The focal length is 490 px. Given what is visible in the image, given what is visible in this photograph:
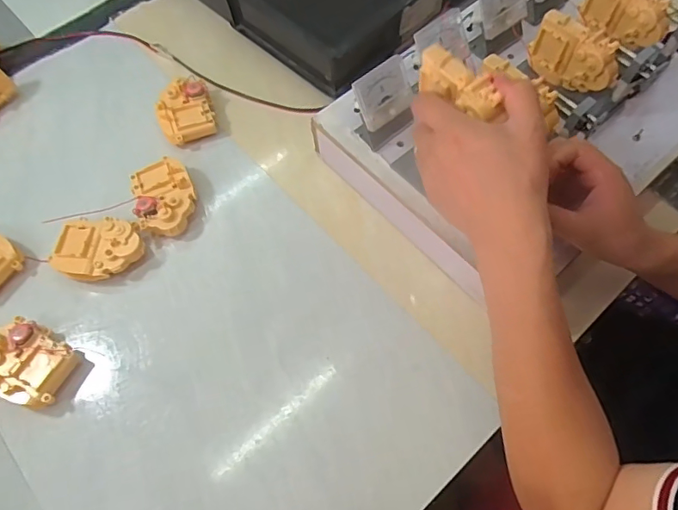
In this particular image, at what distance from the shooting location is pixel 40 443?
0.488 meters

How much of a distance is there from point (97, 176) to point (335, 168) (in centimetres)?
30.1

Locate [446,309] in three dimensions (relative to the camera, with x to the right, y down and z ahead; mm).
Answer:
(120, 60, 538)

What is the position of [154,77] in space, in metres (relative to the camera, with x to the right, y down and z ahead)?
(-0.264, -0.253, 0.696)

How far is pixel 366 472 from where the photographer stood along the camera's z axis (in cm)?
47.4

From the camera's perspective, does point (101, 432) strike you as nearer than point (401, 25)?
Yes

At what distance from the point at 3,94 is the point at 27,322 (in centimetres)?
35.6

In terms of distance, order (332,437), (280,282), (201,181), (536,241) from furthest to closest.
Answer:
(201,181) > (280,282) > (332,437) > (536,241)

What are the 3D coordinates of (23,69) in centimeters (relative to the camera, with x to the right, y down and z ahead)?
(-47.3, -27.8, 72.8)

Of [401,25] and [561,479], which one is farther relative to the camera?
[401,25]

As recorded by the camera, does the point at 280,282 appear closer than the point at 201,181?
Yes

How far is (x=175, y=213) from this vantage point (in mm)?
574

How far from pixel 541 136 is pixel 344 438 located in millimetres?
333

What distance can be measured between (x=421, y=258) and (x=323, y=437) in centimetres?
22.5

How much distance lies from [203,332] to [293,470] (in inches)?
6.83

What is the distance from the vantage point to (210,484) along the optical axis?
475 mm

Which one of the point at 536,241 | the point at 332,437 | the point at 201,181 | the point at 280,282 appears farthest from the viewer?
the point at 201,181

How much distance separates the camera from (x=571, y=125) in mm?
482

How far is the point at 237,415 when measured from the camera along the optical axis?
0.495m

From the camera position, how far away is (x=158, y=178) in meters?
0.595

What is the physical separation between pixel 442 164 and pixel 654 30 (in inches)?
13.94

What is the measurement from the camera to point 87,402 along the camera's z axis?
0.511 meters

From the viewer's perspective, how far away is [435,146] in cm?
39.0
